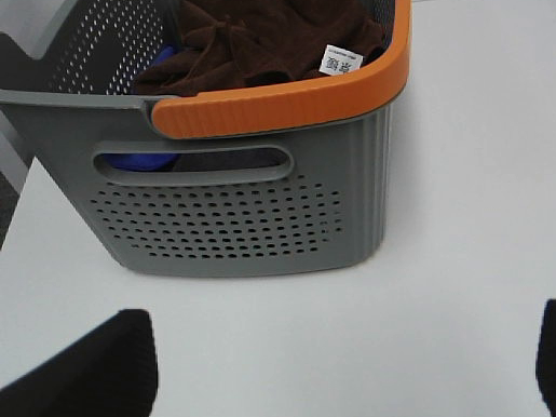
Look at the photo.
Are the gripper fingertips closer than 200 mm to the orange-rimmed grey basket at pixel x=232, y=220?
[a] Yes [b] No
b
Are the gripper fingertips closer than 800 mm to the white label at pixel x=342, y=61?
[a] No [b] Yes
b
